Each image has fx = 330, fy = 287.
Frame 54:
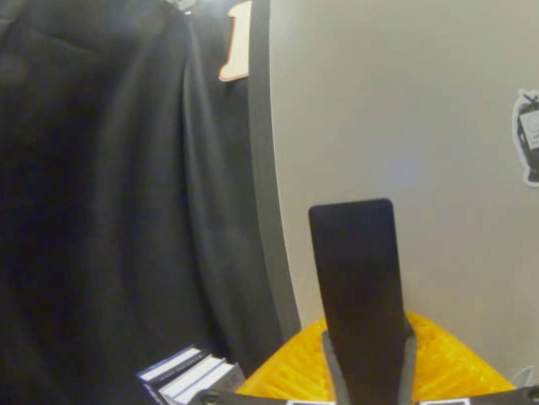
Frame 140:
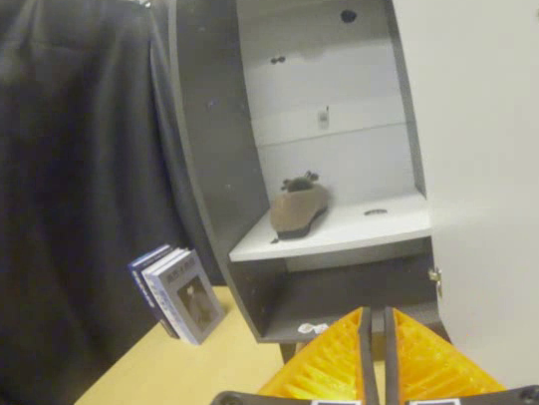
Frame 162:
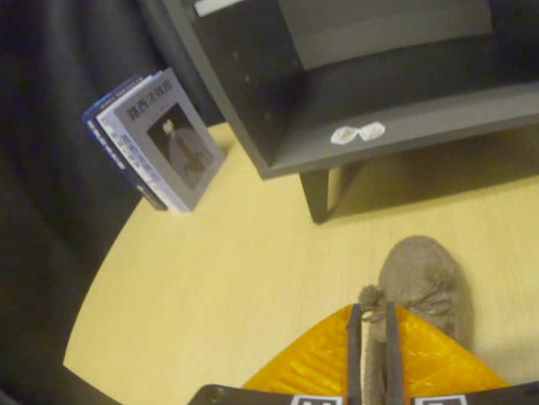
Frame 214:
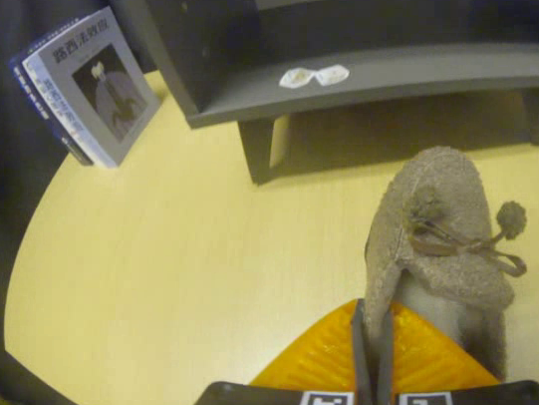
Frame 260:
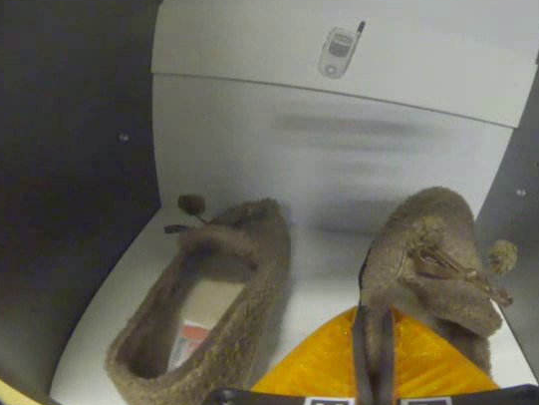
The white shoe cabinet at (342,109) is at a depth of 262 mm.
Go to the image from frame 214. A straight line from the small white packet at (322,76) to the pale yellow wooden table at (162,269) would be 279 mm long.
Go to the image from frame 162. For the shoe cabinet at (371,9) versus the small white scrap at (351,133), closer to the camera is the small white scrap.
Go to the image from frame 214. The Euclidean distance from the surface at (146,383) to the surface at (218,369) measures 98 mm.
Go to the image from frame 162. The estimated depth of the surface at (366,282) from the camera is 339 mm.
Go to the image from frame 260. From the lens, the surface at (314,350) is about 109 mm away.
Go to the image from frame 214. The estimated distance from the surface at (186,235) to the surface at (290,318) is 159 mm.
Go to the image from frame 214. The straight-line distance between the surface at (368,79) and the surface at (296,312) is 234 mm.
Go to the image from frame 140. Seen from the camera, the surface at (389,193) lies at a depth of 679 mm.
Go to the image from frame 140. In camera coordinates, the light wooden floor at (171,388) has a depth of 628 mm.
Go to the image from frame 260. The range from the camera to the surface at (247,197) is 333 mm.
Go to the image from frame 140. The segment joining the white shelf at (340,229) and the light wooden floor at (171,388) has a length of 599 mm.
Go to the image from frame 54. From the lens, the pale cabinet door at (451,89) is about 118 mm away.
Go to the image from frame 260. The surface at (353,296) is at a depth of 254 mm.
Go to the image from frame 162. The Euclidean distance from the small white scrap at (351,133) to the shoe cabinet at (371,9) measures 329 mm.
